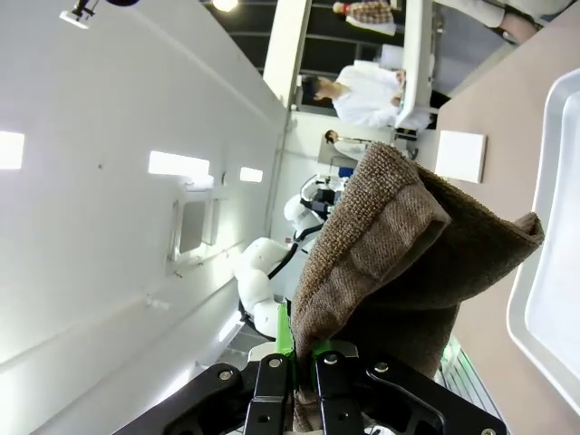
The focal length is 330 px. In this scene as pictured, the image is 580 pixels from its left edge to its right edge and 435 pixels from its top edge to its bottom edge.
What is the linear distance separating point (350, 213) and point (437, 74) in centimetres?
433.9

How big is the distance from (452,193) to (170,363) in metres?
3.56

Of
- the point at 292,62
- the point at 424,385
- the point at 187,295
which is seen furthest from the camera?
the point at 292,62

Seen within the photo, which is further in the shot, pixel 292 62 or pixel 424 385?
pixel 292 62

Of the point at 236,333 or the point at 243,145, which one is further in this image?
the point at 236,333

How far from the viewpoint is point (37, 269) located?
1.47 meters

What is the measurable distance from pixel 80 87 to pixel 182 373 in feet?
10.09

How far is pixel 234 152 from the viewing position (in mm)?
3807

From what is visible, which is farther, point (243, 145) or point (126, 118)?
point (243, 145)

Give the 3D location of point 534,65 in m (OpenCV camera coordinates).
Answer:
(0.415, -0.268, 0.404)

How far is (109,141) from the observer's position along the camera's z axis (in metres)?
1.90

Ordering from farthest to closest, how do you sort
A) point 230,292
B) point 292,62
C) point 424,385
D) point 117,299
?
1. point 292,62
2. point 230,292
3. point 117,299
4. point 424,385

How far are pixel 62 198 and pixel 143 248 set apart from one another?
0.94 meters

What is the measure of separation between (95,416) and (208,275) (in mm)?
2072

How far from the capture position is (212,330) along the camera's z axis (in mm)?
4025

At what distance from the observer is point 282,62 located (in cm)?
520.1

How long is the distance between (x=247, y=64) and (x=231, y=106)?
62.4cm

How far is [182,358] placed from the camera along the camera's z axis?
10.877 ft

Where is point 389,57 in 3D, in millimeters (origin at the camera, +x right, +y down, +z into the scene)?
(1400, -2336, 4114)

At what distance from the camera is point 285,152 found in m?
5.61

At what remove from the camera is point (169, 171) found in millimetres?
2654

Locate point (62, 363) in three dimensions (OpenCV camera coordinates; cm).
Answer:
(-147.9, 91.0, 165.8)

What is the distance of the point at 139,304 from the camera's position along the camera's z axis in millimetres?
2494
